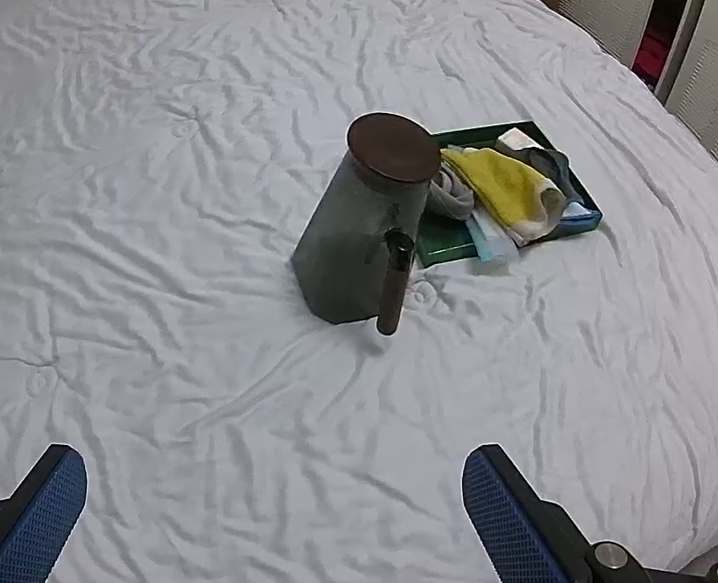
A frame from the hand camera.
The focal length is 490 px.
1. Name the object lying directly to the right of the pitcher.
It is a green tray holding several pieces of cloth.
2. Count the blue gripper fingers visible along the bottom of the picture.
Two gripper fingers.
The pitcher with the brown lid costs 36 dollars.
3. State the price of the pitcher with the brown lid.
The pitcher costs 36 dollars.
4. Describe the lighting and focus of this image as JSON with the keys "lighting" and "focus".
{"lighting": "dim indoor light", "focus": "slightly soft"}
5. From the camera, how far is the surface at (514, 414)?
51.0 centimeters
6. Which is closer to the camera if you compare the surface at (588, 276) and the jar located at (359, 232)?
the jar located at (359, 232)
